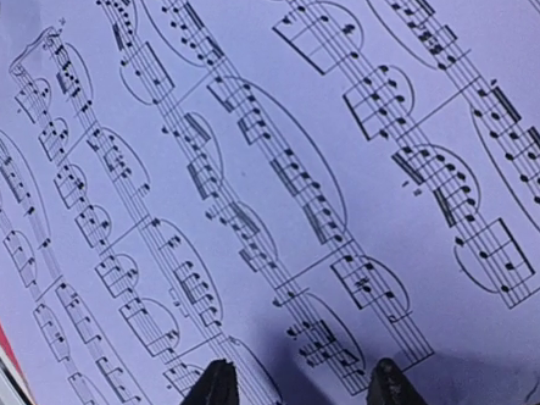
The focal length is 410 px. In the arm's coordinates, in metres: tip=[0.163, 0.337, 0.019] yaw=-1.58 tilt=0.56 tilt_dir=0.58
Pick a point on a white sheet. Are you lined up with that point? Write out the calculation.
White sheet: at (268, 122)
Spot straight below the gripper: (308, 369)
Gap right in the image ≈ -0.009 m
Gap up in the image ≈ 0.063 m
Image right, in the arm's axes = (cos(yaw), sin(yaw)) = (cos(-1.58), sin(-1.58)) = (-0.009, -1.000)
Image up, in the arm's axes = (-sin(yaw), cos(yaw)) = (1.000, -0.009)
Move = gap right × image right + gap up × image up = -0.009 × (-0.009, -1.000) + 0.063 × (1.000, -0.009) = (0.063, 0.008) m
New position = tip + move = (0.163, 0.337) + (0.063, 0.008) = (0.226, 0.345) m
Distance to move = √(0.063² + 0.008²) = 0.064 m
Lined up (within 0.02 m)? 0.064 ≥ 0.02, so no
